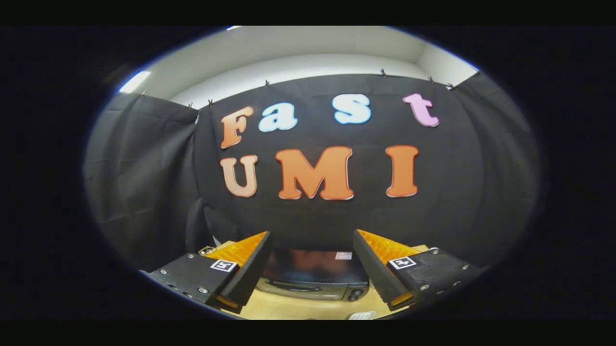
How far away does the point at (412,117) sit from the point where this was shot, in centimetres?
60.0 cm
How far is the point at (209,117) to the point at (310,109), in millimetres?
763 mm
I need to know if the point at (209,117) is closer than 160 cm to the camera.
yep
